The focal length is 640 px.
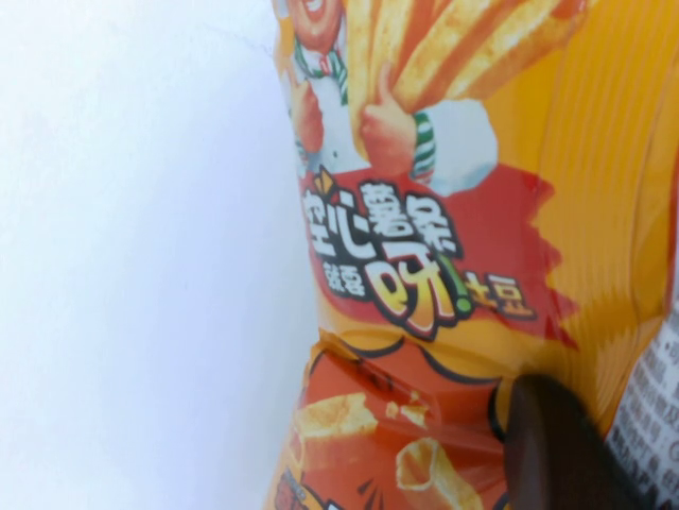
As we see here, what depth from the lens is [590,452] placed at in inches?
3.35

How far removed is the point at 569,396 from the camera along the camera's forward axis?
0.334ft

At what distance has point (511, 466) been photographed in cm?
10.7

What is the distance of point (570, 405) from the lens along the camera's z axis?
98mm

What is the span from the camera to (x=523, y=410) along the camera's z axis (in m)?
0.103

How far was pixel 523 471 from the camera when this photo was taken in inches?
3.88
